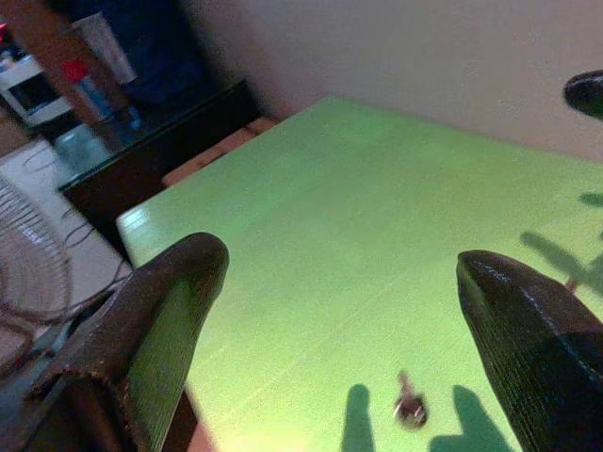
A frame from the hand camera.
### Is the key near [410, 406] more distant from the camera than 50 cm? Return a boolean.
False

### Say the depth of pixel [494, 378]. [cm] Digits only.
8.5

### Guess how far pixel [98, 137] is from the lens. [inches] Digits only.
39.9

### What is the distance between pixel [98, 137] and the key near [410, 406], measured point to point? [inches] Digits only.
41.1

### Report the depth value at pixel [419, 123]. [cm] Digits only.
54.7

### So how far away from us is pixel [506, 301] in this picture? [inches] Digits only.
3.1

